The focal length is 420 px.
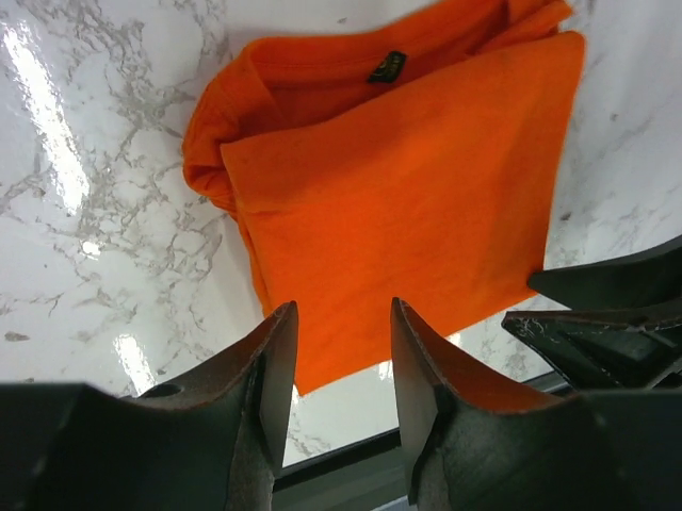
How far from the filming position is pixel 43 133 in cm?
18.0

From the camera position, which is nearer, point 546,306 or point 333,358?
point 333,358

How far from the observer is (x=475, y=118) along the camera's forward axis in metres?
0.22

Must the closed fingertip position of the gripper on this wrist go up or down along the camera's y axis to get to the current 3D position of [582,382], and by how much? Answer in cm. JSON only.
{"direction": "down", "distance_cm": 5.9}

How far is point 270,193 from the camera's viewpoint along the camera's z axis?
19.1 centimetres

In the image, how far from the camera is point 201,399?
0.213 feet

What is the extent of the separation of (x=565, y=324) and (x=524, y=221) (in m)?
0.07

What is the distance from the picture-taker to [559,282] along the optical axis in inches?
11.87

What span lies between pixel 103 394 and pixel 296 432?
0.36 metres

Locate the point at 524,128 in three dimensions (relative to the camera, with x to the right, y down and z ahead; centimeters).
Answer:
(10.3, -7.5, 24.0)

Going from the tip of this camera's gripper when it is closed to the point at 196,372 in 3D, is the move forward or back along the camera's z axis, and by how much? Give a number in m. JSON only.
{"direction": "back", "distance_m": 0.065}

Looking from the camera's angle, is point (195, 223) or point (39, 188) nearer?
point (39, 188)

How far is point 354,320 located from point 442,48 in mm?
168

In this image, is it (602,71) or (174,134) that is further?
(602,71)

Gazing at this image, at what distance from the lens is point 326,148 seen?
0.631 ft

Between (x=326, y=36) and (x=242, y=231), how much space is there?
10.4 centimetres

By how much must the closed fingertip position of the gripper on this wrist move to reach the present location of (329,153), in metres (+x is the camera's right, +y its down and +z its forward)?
(-0.006, -0.067, 0.044)

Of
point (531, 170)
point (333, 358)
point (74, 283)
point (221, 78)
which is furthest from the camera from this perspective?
point (333, 358)

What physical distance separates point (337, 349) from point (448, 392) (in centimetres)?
21.6

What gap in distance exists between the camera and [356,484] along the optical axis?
46.1 cm

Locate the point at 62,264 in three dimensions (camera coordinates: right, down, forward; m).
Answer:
(-0.147, 0.004, 0.213)

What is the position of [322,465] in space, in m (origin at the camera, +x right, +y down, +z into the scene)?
(-0.025, 0.212, 0.422)

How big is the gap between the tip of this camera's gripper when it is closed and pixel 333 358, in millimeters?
144

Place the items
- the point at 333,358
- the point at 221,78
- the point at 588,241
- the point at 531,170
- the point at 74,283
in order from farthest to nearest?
the point at 588,241 > the point at 333,358 > the point at 531,170 > the point at 74,283 > the point at 221,78

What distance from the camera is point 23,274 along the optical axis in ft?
0.68

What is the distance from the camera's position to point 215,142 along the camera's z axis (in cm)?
18.7

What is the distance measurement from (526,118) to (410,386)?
197 mm
